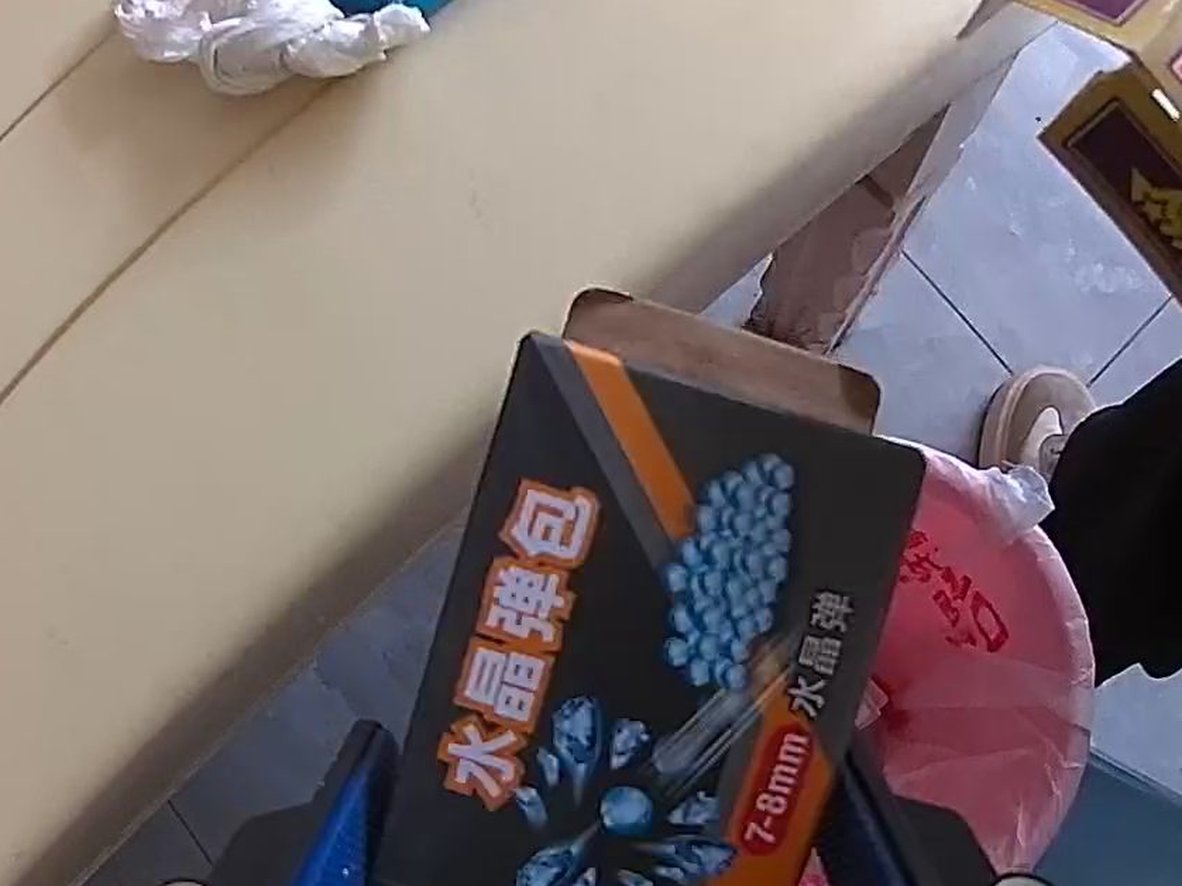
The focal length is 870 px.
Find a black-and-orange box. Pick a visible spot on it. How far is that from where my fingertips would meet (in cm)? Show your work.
Where the fingertips would meet: at (605, 749), depth ≈ 13.1 cm
Black-and-orange box: at (657, 629), depth ≈ 9.8 cm
Ahead = object depth − fingertip depth = 9.8 − 13.1 = -3.3 cm
Right of the fingertips ≈ 0.6 cm
Down from the fingertips ≈ -2.3 cm
Straight-line distance = √(ahead² + right² + down²) = √((-3.3)² + 0.6² + (-2.3)²) = 4.1 cm
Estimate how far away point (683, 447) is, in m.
0.098
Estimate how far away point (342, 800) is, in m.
0.096
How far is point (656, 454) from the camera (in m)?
0.098
